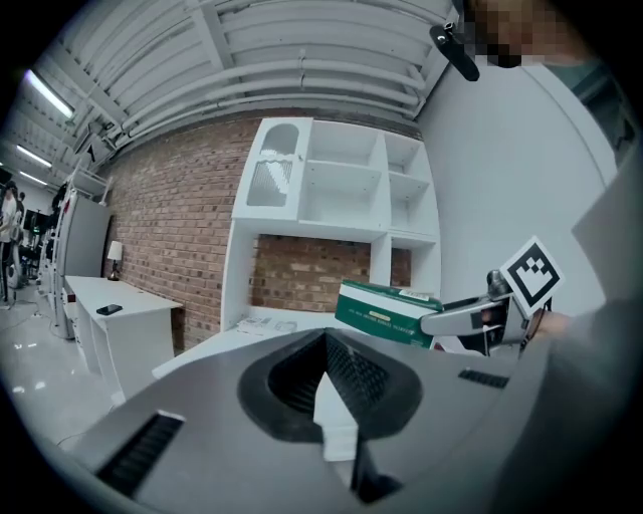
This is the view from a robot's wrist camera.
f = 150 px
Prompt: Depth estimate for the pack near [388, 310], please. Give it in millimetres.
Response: Approx. 207 mm.

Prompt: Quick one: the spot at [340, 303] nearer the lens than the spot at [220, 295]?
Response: Yes.

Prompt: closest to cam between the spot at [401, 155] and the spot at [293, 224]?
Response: The spot at [293, 224].

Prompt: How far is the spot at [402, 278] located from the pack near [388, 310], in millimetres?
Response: Approx. 845 mm.

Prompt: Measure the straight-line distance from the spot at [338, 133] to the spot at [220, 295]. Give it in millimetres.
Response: Approx. 1267 mm.

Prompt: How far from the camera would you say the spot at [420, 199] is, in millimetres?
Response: Approx. 775 mm.

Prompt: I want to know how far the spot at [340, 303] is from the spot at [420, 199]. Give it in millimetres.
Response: Approx. 859 mm.

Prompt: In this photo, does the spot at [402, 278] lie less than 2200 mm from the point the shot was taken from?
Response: Yes.

